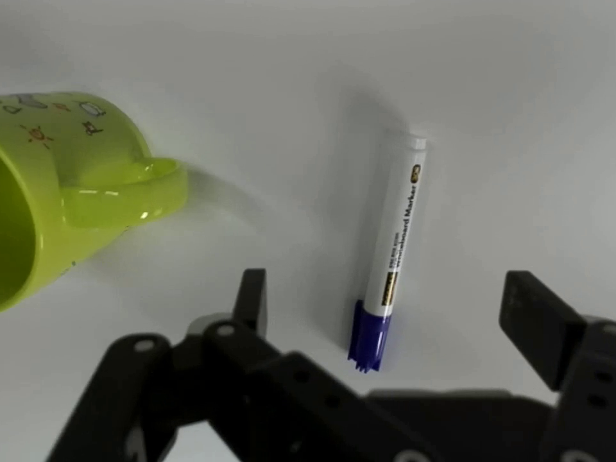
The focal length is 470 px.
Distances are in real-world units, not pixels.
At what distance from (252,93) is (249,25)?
0.105 feet

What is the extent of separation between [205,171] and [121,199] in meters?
0.075

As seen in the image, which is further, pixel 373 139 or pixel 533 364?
pixel 373 139

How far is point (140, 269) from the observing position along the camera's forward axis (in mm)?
287

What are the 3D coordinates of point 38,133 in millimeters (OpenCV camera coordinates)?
(-107, -39, 186)

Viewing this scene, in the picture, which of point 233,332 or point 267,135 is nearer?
point 233,332

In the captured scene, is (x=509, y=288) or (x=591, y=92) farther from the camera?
(x=591, y=92)

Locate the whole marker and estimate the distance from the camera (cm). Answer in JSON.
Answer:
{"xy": [398, 231], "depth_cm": 24.8}

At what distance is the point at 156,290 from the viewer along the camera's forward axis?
0.952 feet

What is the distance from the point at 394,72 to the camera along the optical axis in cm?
22.8

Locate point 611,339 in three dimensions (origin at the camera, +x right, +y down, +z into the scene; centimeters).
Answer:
(7.3, 2.6, 11.4)

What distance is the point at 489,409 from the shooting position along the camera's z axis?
9.3 cm

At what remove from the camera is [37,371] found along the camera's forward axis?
32.8cm

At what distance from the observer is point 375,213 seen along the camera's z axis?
25.2cm

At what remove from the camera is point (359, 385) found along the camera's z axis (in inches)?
11.41

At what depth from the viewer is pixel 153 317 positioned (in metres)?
0.297

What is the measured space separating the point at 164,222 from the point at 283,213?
71 mm

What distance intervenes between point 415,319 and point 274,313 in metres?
0.082
